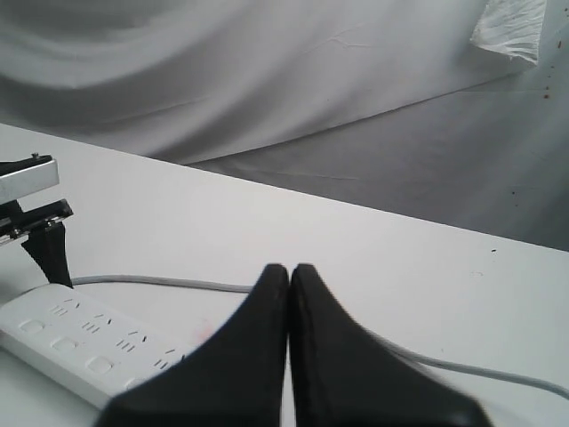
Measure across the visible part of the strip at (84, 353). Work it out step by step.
Physical size ≈ 7.7 cm
Opposite edges: (68, 389), (107, 307)
Size in pixels = √((107 - 68)² + (389 - 307)²) = 91 px
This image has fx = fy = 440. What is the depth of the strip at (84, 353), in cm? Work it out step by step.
Depth = focal length · physical size / size in pixels = 440 · 7.7 / 91 = 37.2 cm
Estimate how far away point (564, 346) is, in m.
0.440
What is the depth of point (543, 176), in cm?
109.1
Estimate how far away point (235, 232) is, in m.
0.617
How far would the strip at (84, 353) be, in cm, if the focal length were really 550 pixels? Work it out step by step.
Depth = focal length · physical size / size in pixels = 550 · 7.7 / 91 = 46.5 cm
